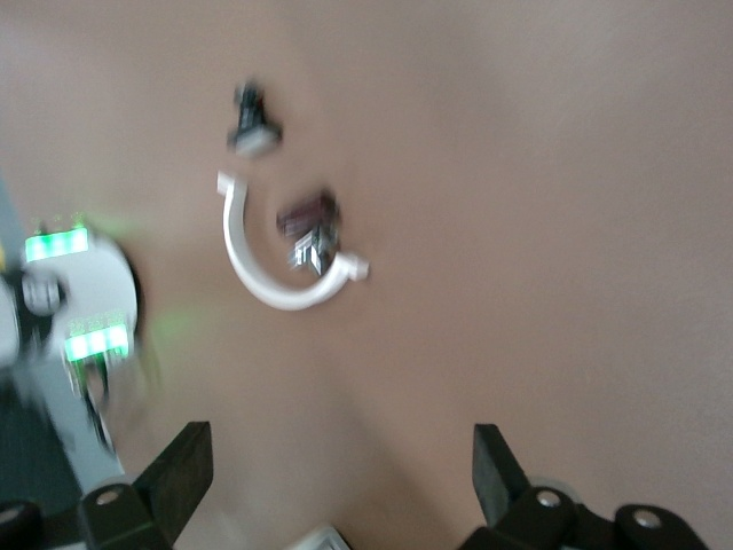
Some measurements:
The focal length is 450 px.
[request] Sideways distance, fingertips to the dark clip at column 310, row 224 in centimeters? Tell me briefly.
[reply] I'd say 4.8 centimetres to the left.
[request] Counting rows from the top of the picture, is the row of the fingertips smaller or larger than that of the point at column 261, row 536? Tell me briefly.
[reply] The row number is smaller for the fingertips.
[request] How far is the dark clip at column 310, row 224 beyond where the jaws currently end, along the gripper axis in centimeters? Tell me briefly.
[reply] Approximately 28.2 centimetres.
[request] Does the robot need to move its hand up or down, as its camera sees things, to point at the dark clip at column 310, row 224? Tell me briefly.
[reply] Move up in the image.
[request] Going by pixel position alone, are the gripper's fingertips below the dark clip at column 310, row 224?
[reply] Yes.
